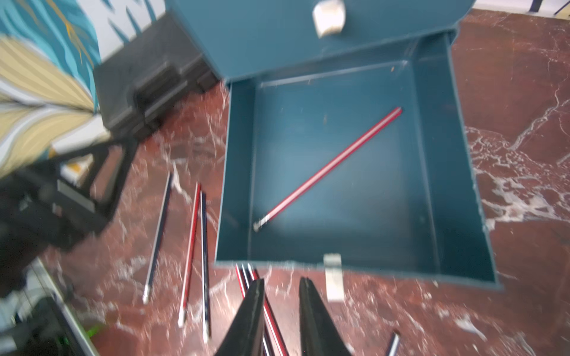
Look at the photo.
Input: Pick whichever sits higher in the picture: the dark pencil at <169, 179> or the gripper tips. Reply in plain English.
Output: The dark pencil at <169, 179> is higher in the picture.
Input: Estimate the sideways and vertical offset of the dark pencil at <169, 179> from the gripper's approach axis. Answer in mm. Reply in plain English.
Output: The alignment correction needed for the dark pencil at <169, 179> in the end effector's frame is 200 mm to the left and 79 mm down.
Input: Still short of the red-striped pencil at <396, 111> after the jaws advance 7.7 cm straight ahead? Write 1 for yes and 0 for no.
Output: 1
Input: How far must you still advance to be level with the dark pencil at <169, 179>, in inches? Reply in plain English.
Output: The approach depth from the fingertips to the dark pencil at <169, 179> is about 9.9 in.
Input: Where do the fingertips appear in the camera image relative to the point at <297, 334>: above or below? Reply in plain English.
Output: The fingertips appear above the point at <297, 334> in the camera image.
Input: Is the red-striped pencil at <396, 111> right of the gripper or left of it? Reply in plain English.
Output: With respect to the fingers, the red-striped pencil at <396, 111> is located on the right.
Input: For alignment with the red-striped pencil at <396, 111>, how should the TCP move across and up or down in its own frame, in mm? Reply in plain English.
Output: The sideways and vertical offset from the gripper's axis to the red-striped pencil at <396, 111> is 117 mm to the right and 51 mm up.
